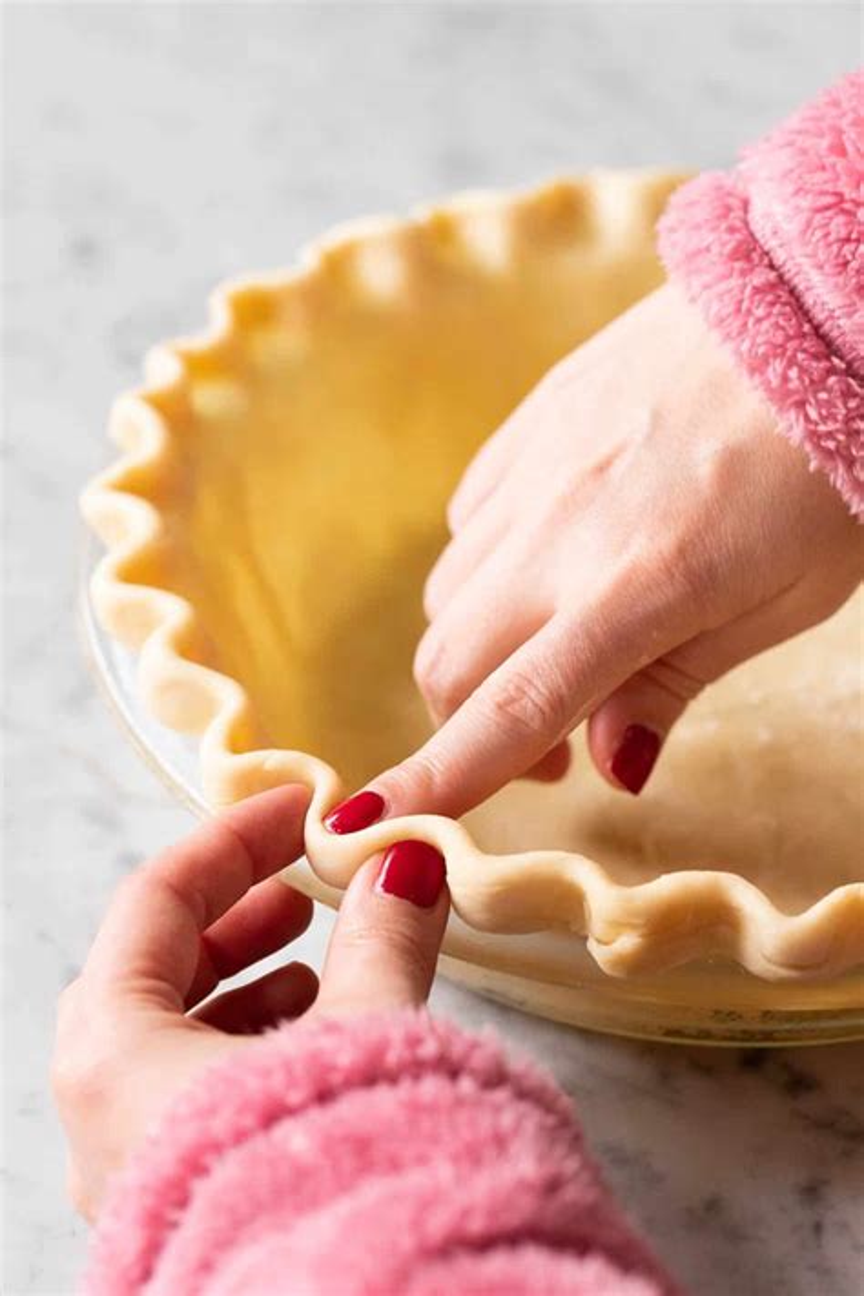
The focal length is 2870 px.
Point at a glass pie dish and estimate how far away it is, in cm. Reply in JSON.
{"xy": [332, 626], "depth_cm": 76.3}
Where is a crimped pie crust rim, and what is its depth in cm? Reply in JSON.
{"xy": [225, 702], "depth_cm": 63.1}
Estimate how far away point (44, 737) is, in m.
0.760
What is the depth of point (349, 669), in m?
0.750
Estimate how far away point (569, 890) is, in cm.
58.6
